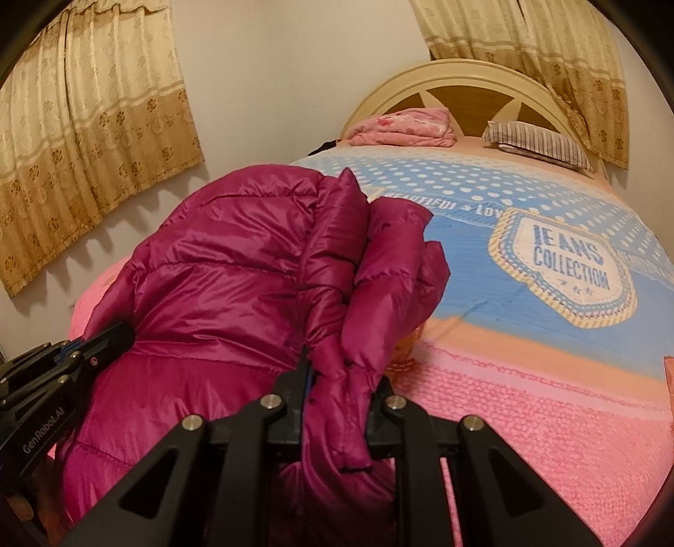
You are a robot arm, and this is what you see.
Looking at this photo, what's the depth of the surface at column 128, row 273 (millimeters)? It's about 142 millimeters away.
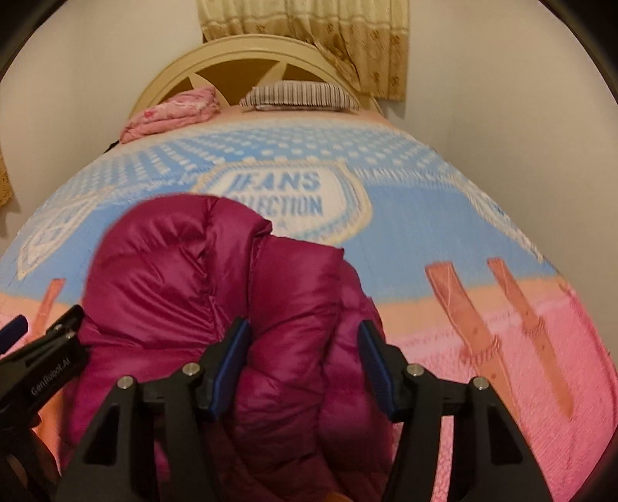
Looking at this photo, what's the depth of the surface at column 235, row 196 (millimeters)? It's about 375 millimeters away.
